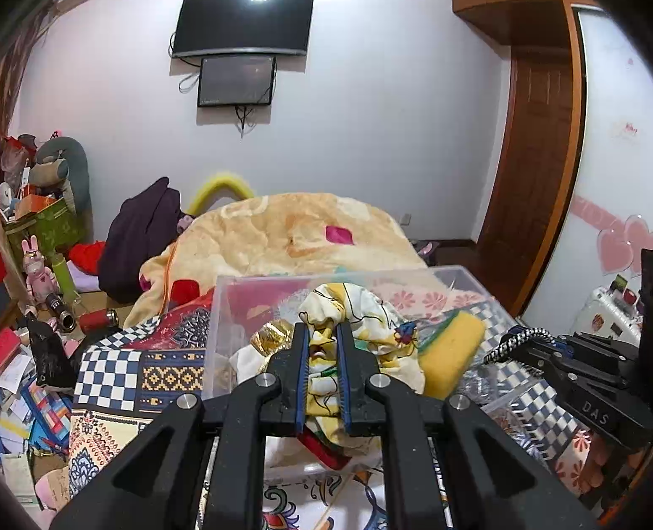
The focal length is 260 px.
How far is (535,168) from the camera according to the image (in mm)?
1414

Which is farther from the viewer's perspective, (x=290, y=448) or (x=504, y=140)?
(x=504, y=140)

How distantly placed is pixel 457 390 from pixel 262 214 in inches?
26.88

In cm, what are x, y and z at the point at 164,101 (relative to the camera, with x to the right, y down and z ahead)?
(-88.4, -89.4, 99.0)

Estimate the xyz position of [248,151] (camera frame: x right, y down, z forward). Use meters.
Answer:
(-0.441, -0.643, 1.313)

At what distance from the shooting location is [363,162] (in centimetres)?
155.5

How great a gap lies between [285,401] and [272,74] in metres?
1.455

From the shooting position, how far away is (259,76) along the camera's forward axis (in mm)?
1041

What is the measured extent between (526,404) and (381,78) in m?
1.711

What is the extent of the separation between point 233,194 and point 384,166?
3.225 feet

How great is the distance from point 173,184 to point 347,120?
43.13 inches

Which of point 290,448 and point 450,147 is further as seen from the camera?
point 450,147

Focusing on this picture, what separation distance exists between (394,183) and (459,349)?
1.728 meters

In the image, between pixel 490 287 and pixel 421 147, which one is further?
pixel 490 287

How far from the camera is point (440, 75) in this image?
4.385ft

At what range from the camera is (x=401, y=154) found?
159.5 cm

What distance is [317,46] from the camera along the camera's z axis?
1.081 meters

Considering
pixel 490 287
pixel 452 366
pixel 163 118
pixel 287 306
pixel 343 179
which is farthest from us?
pixel 490 287

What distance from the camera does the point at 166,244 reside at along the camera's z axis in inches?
25.25

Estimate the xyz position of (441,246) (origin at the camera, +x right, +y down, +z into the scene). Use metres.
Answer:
(1.023, -0.166, 2.151)

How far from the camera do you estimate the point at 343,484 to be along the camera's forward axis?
13.6 centimetres

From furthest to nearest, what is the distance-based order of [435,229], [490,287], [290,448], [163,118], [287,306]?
[435,229]
[490,287]
[163,118]
[287,306]
[290,448]

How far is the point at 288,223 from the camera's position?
2.390 ft
